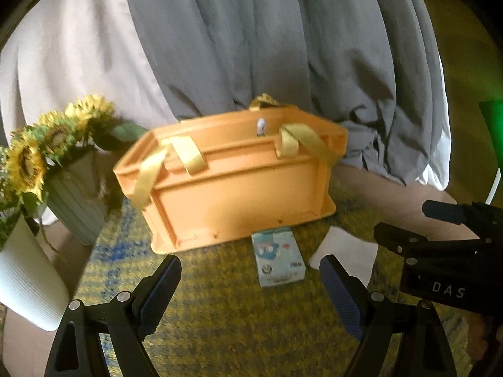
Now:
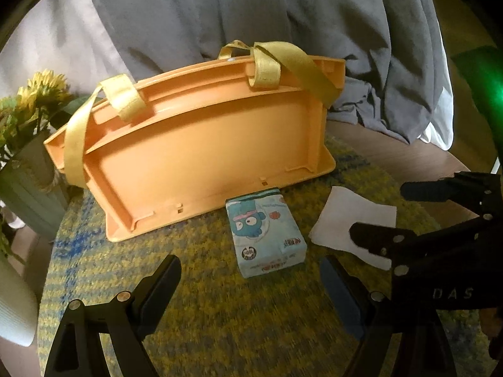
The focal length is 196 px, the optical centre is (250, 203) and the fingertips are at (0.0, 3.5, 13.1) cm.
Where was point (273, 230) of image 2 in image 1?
[283, 255]
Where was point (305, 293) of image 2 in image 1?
[302, 300]
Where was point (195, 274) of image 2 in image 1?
[225, 282]
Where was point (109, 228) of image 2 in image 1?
[155, 243]
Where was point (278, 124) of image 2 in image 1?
[293, 180]
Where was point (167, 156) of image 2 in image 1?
[212, 198]
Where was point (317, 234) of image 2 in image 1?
[315, 260]
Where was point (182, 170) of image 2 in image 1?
[222, 208]
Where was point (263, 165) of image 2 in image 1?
[280, 208]
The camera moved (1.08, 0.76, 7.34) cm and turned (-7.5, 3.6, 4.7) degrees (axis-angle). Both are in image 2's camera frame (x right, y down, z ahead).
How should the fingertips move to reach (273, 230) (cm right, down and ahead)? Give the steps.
In image 1: (283, 255)
Lens distortion: small
Without the rotation = (283, 255) rotated by (7.5, -3.6, -4.7) degrees = (273, 226)
Parallax in y = 226 − 230 = -4 px, too small to triangulate
Estimated depth ≈ 14.7 cm
Right of the camera = (x − centre x) × depth / focal length = (273 − 250) × 14.7 / 196 = 1.7 cm
Down from the camera = (y − centre y) × depth / focal length = (230 − 203) × 14.7 / 196 = 2.0 cm
Offset = (right, down, depth) − fingertips = (1.7, 2.0, 14.7) − (0.0, 3.5, 13.1) = (1.7, -1.5, 1.6) cm
Between the fingers? no
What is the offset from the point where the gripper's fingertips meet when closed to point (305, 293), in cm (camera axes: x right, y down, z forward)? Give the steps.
In image 1: (302, 300)
Lens distortion: too large to triangulate
Estimated depth ≈ 13.4 cm
Right of the camera ≈ 4.2 cm
Down from the camera ≈ 6.8 cm
Offset = (right, down, depth) − fingertips = (4.2, 6.8, 13.4) − (0.0, 3.5, 13.1) = (4.2, 3.3, 0.3) cm
Between the fingers? no
